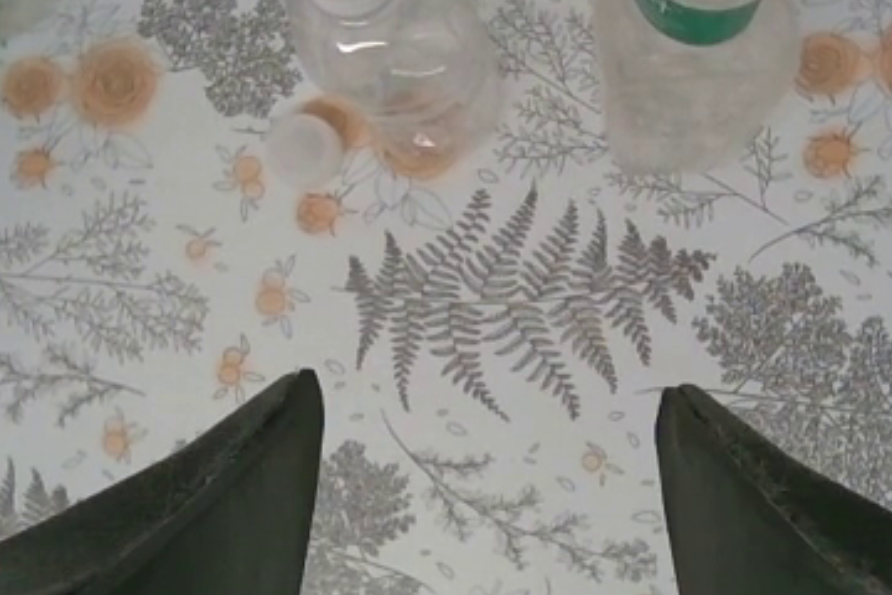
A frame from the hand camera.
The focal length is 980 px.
Imagine looking back at the camera from the far side of the scene. Would the bottle at (x=695, y=1) be on your left or right compared to the pale round cap at (x=303, y=145)?
A) left
B) right
=> A
If this photo were rotated a quarter turn clockwise, which part would the pale round cap at (x=303, y=145) end up in, bottom or top?
A) bottom
B) top
=> B
Once the picture is rotated 180 degrees, which would have the larger top-origin y pixel value, the pale round cap at (x=303, y=145) or the bottle at (x=695, y=1)?
A) the bottle
B) the pale round cap
=> A
Would the bottle at (x=695, y=1) need a longer hook than the pale round cap at (x=303, y=145) to pull it in to the camera?
A) yes
B) no
=> B
